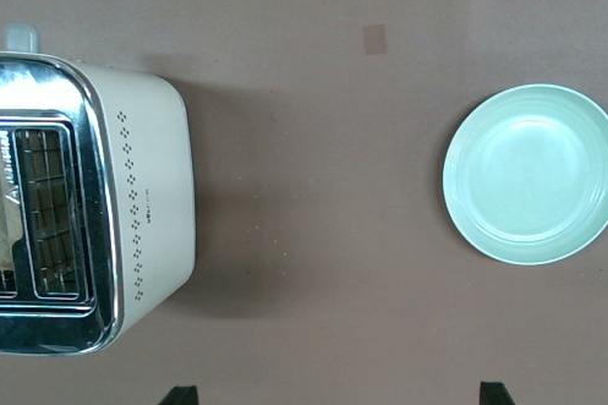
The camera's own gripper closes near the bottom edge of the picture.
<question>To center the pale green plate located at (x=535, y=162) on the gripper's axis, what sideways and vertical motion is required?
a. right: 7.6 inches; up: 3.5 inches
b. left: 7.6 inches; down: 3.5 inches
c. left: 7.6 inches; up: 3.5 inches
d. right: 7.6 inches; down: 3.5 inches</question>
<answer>a</answer>
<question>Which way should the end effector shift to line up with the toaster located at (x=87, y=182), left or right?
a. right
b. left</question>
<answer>b</answer>
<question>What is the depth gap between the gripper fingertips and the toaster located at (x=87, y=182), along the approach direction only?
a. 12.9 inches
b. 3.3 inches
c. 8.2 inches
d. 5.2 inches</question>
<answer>c</answer>
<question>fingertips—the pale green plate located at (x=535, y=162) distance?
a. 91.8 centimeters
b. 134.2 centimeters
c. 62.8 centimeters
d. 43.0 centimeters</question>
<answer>d</answer>
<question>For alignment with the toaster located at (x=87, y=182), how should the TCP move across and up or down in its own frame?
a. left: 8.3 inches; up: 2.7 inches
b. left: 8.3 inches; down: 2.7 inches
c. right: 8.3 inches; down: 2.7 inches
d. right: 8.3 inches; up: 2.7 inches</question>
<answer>a</answer>
